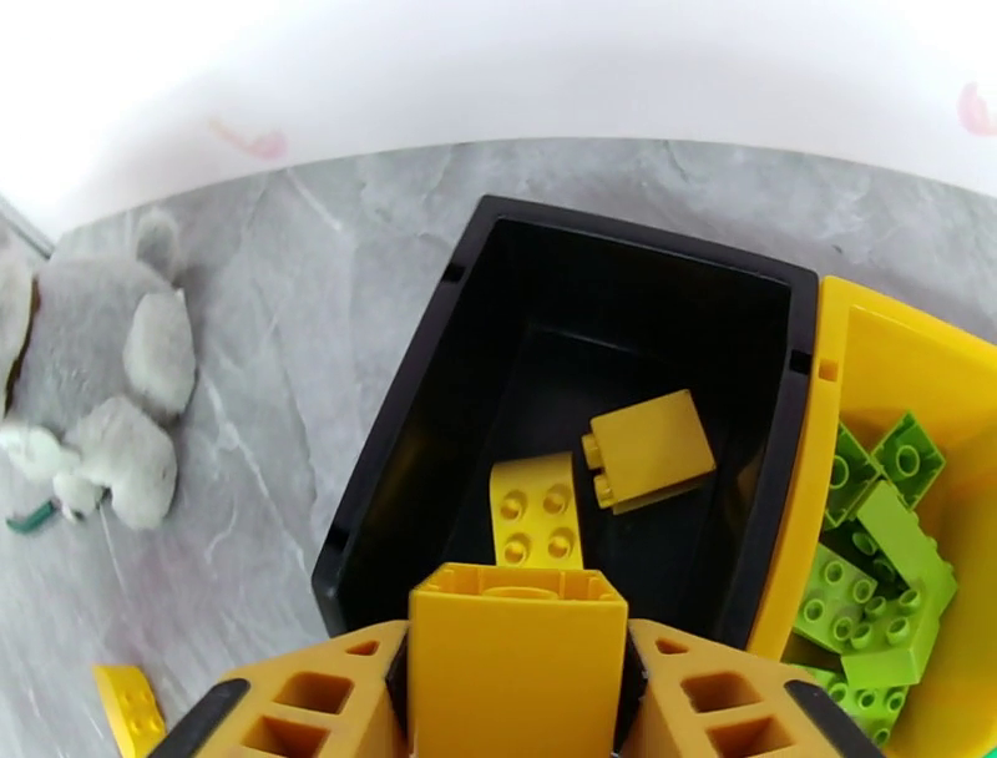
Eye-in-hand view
(1) Given the gripper's current pointing direction, how far ahead of the fingertips is the yellow container seen at [897, 350]?
Options: 7 cm | 4 cm
Solution: 7 cm
(2) From the wrist cam's point of view, where is the black container seen at [623, 244] relative to the gripper's aim, horizontally and vertically?
Options: right by 3 cm, up by 5 cm | right by 3 cm, down by 5 cm | left by 3 cm, up by 5 cm | left by 3 cm, down by 5 cm
Solution: right by 3 cm, up by 5 cm
(3) Relative to the gripper, is the yellow container seen at [897, 350] on the left?
Options: Yes | No
Solution: No
(4) Give me the range from the camera to the black container seen at [623, 244].
Options: 7 cm | 35 cm | 16 cm | 3 cm
Solution: 16 cm
(5) From the wrist camera view, how far is the yellow lego seen at [517, 650] from the fingertips?
Options: 5 cm | 3 cm
Solution: 3 cm
(6) To line the tool tip up with the yellow container seen at [897, 350], do you move up or down in the image?
Options: up | down
Solution: up
